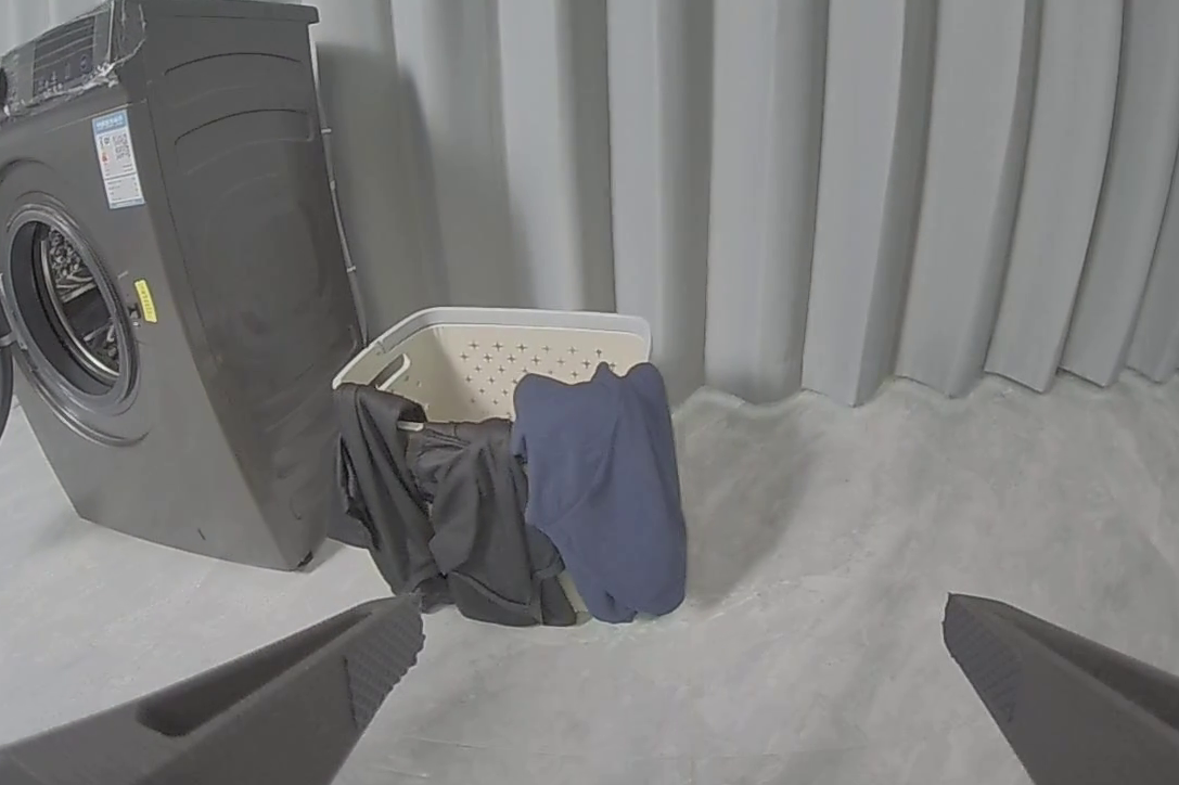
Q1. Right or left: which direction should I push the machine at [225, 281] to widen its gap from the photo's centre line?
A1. left

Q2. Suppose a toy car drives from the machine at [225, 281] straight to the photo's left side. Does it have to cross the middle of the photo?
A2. no

